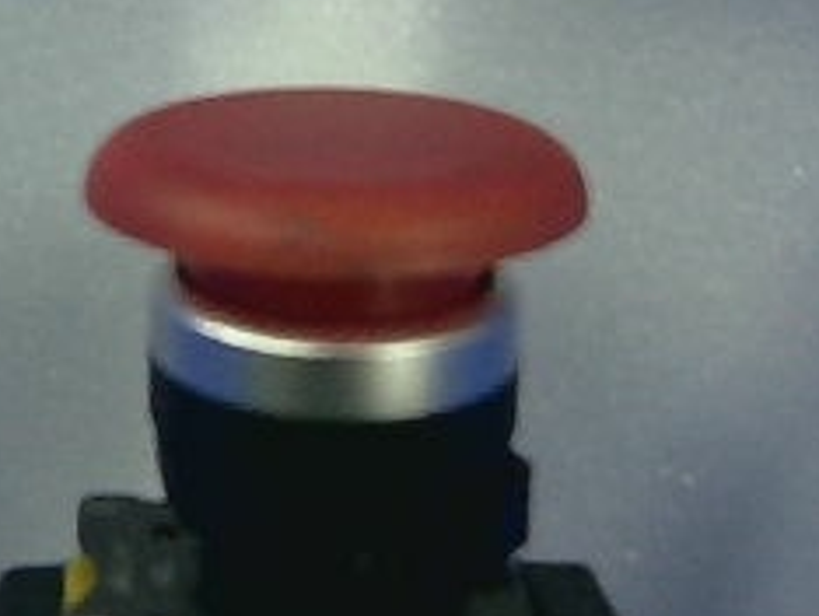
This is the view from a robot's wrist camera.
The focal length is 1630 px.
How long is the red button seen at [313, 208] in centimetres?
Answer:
4.1 cm
